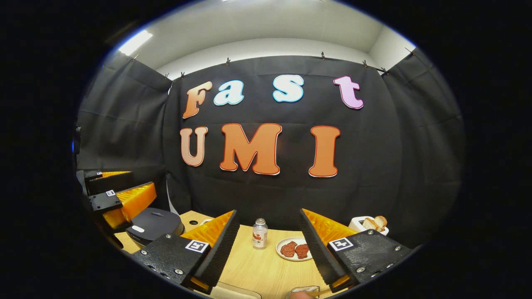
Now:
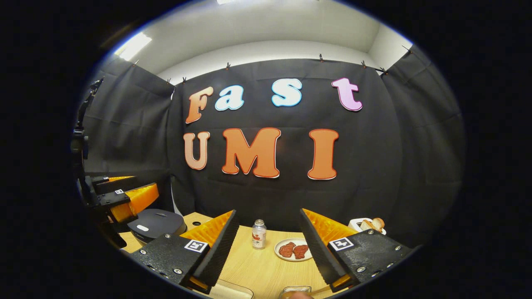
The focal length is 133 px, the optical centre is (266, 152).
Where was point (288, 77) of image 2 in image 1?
[289, 73]
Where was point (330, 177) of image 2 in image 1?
[331, 174]
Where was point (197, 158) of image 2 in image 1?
[194, 154]
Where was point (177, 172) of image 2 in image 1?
[173, 169]
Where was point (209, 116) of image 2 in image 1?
[207, 111]
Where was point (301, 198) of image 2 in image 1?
[302, 196]
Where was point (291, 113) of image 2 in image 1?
[292, 109]
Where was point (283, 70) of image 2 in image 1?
[285, 66]
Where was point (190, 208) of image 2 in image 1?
[186, 206]
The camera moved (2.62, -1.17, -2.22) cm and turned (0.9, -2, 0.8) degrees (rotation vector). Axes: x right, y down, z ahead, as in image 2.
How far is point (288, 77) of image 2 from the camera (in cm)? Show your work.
Same point in image 1: (289, 73)
Lens distortion: too large to triangulate
Depth: about 73.5 cm
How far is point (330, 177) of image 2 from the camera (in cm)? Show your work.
Same point in image 1: (331, 174)
Lens distortion: too large to triangulate
Depth: about 64.5 cm
